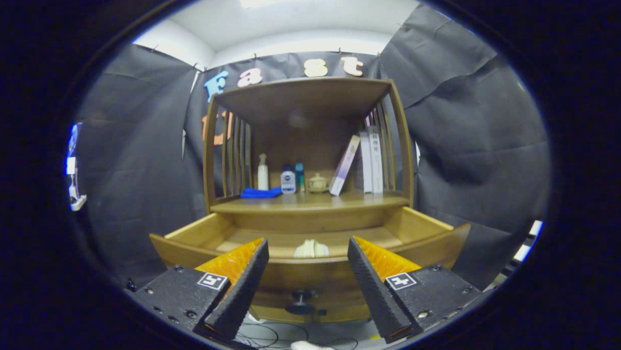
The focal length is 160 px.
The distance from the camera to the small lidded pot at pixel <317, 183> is 64 cm.
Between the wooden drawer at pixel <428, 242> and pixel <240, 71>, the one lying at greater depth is pixel <240, 71>.
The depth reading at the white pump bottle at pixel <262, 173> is 68 cm.
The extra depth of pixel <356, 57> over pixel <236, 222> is 52 cm.
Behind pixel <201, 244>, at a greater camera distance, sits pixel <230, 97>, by 12 cm.
